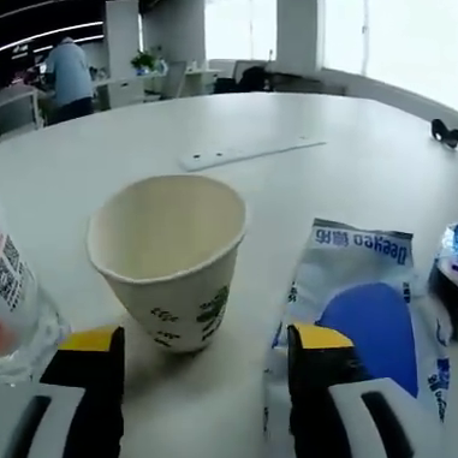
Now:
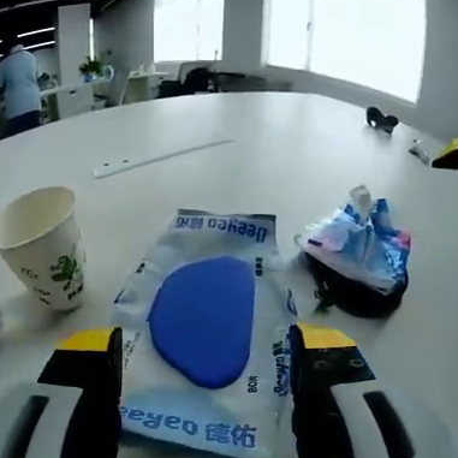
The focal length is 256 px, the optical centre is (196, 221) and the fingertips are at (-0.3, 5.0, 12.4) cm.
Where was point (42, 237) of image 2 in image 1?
[209, 265]
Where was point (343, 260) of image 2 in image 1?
out of view
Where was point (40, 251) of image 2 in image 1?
[193, 285]
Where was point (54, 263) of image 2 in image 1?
[209, 300]
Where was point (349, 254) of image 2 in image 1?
out of view
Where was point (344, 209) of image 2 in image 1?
[454, 230]
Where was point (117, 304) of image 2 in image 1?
[276, 347]
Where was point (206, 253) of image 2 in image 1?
[358, 276]
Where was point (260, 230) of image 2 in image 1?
[401, 250]
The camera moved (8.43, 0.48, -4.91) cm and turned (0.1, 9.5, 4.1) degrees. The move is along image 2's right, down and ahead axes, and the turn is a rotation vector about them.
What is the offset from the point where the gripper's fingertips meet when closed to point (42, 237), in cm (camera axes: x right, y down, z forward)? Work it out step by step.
In image 1: (209, 265)
Lens distortion: too large to triangulate
Depth by eye ≈ 13.2 cm
Right of the camera ≈ -9.2 cm
Down from the camera ≈ 0.9 cm
Offset = (right, down, depth) − fingertips = (-9.2, 0.9, 13.2) − (-0.3, 5.0, 12.4) = (-8.9, -4.1, 0.8) cm
Between the fingers? no
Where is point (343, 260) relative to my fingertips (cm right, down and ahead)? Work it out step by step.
In image 1: out of view, so can't triangulate
Depth by eye ≈ 17.9 cm
Right of the camera ≈ 11.7 cm
Down from the camera ≈ 3.1 cm
Offset = (right, down, depth) − fingertips = (11.7, 3.1, 17.9) − (-0.3, 5.0, 12.4) = (12.0, -1.9, 5.5) cm
Between the fingers? no
